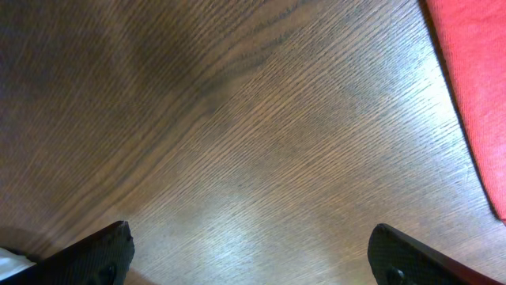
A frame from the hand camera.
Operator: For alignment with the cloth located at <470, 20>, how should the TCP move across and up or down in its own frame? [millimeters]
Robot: 107 millimeters to the right and 73 millimeters up.
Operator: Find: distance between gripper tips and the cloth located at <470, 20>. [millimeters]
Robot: 145 millimeters.
